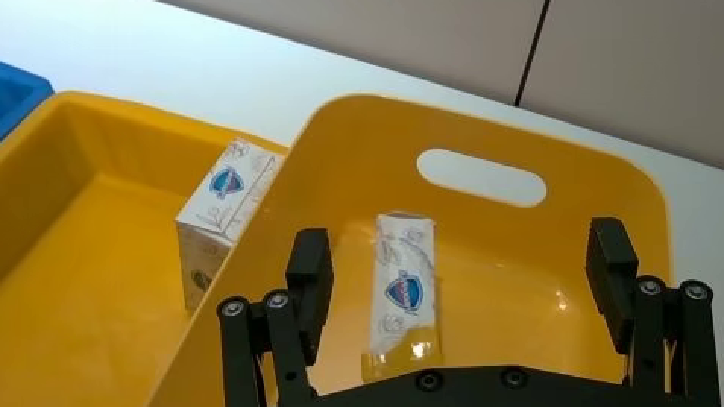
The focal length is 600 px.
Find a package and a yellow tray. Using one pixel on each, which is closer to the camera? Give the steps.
Package: at (213, 220), depth ≈ 28.4 cm
Yellow tray: at (67, 319), depth ≈ 34.5 cm
Depths: 28.4 < 34.5
Answer: package
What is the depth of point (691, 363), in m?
0.138
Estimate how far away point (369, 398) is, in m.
0.114
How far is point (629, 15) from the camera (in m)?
0.454
